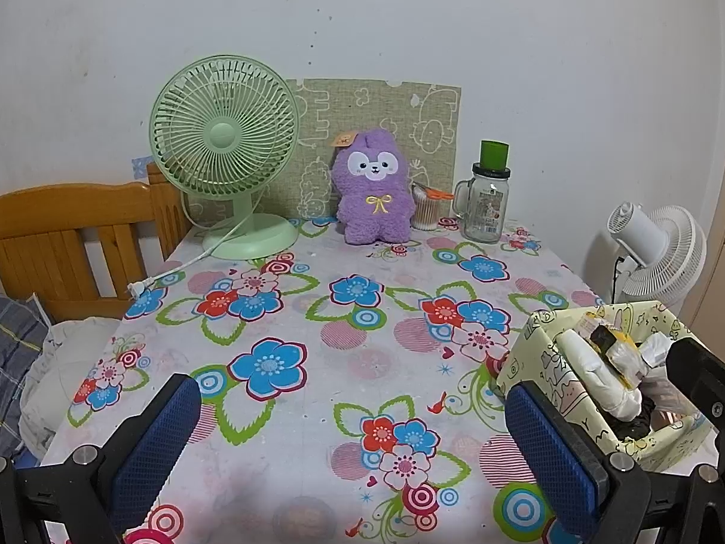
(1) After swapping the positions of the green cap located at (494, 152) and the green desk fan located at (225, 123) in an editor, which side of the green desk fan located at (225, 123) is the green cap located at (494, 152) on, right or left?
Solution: left
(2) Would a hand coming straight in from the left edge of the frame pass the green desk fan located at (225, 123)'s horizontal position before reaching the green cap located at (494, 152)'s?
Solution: yes
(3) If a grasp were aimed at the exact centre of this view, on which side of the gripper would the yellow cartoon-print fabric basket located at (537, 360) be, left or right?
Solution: right
